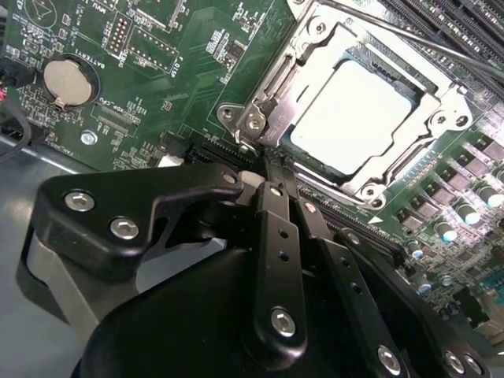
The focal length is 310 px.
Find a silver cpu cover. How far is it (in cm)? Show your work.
Position in the image: (365, 126)
Edge pixels: (303, 179), (395, 36)
Size in pixels = √((395 - 303)² + (179 - 36)²) = 170 px
True size ≈ 7.4 cm
Depth = focal length · true size / size in pixels = 310 · 7.4 / 170 = 13.5 cm
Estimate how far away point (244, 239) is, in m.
0.101
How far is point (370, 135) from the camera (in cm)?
14.2
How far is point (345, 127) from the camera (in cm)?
13.9
